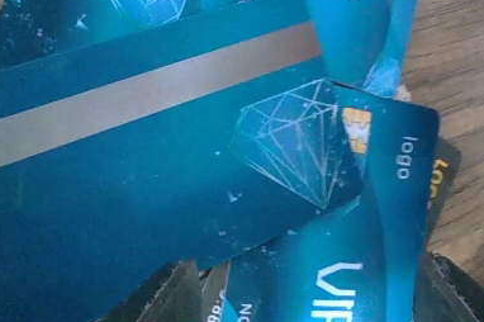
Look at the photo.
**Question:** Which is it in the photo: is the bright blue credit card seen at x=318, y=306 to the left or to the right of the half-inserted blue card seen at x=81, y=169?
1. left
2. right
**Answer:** 2. right

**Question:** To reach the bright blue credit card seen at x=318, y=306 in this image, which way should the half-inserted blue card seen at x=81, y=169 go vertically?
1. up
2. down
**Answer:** 2. down

